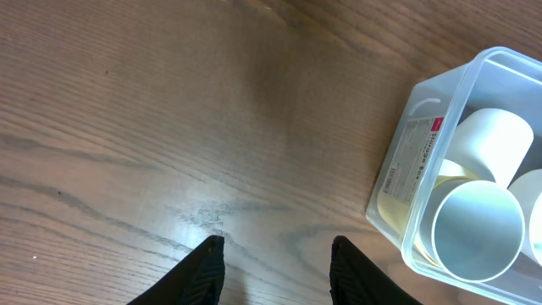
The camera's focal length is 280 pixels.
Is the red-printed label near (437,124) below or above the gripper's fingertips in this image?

above

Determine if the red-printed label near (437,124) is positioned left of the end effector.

no

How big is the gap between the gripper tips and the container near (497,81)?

approximately 25.2cm

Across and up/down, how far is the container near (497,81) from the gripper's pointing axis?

right 19.0cm, up 2.6cm

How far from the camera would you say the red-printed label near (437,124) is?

approximately 22.2cm

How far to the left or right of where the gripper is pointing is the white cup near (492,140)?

right 19.3cm

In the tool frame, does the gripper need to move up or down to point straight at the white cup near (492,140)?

down

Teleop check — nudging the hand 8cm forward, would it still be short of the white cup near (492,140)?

yes

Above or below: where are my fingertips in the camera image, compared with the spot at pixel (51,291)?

above

